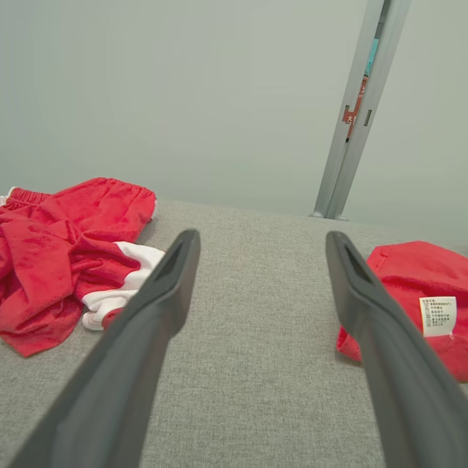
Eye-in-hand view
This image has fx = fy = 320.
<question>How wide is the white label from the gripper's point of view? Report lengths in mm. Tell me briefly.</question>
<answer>Looks like 25 mm.</answer>
